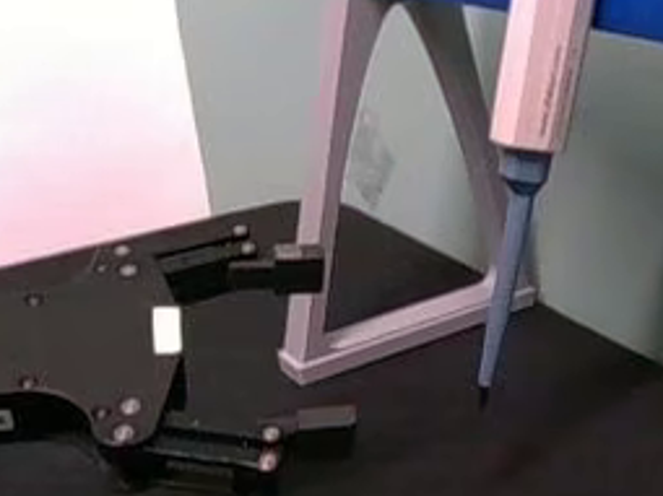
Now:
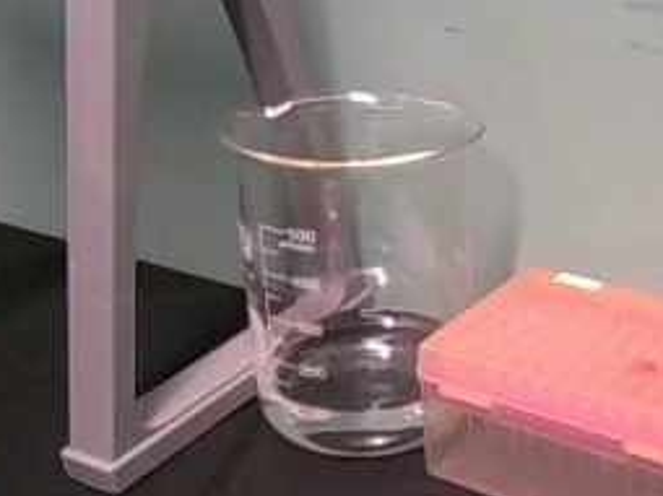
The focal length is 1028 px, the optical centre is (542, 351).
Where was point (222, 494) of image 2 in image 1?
out of view
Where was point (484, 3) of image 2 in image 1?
out of view
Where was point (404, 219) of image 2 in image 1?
out of view
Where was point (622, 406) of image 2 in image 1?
out of view
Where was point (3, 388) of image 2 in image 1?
out of view
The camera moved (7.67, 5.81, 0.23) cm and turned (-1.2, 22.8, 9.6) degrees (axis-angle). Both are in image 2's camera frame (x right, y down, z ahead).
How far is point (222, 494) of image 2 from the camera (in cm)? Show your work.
Match in image 1: out of view, so can't triangulate
Depth ≈ 36.6 cm
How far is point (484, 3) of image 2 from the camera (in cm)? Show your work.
Match in image 1: out of view, so can't triangulate
Depth ≈ 39.4 cm
